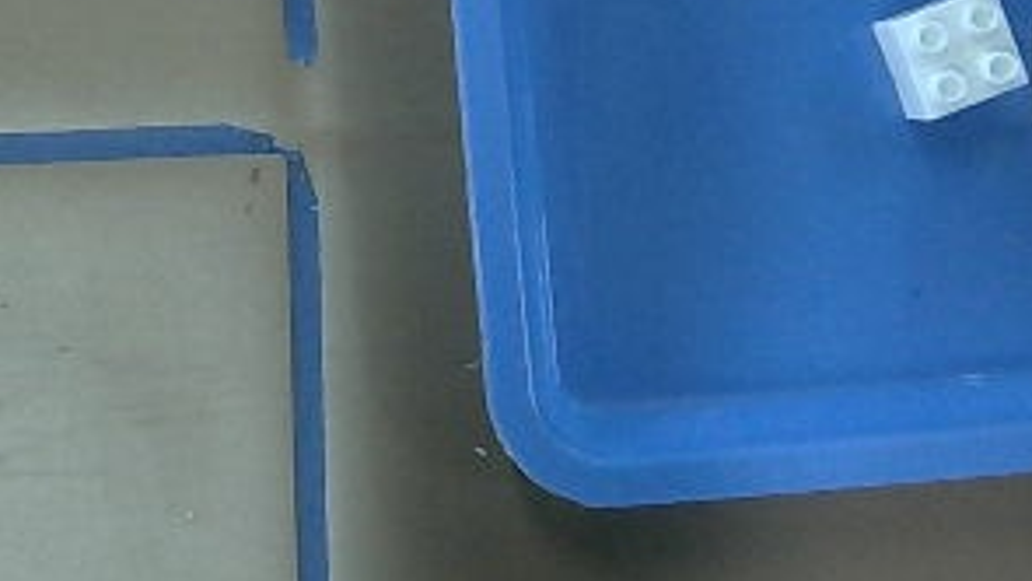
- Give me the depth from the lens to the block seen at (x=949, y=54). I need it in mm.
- About 486 mm
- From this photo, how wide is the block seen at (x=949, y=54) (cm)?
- About 3.6 cm
